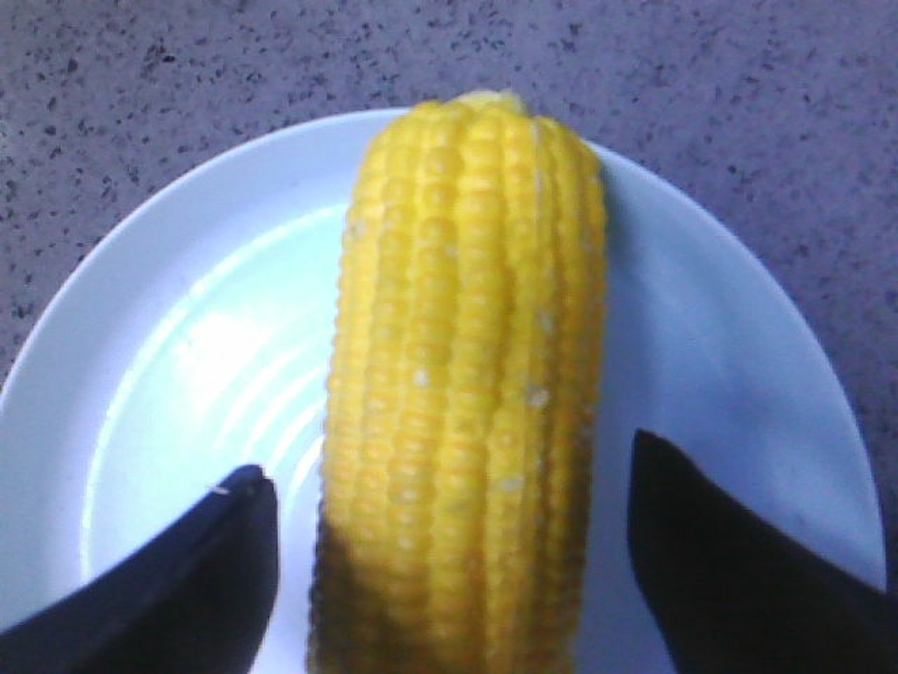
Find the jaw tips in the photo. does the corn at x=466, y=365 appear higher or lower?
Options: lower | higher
higher

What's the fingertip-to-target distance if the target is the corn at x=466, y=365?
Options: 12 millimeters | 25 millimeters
25 millimeters

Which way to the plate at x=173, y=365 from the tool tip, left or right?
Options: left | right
left

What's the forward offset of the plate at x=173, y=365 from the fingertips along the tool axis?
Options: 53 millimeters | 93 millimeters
53 millimeters

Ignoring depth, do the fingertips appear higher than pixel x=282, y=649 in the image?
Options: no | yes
yes

